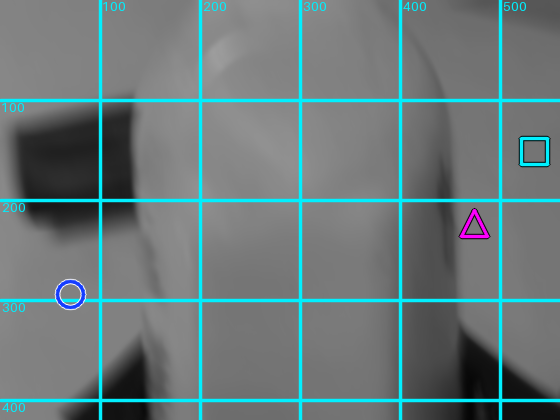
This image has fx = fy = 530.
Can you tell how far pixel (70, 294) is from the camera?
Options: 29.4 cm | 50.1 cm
29.4 cm
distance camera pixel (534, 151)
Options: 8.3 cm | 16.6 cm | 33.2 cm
33.2 cm
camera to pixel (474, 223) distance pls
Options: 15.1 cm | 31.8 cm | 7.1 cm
31.8 cm
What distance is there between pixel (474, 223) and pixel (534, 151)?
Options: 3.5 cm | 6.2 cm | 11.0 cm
6.2 cm
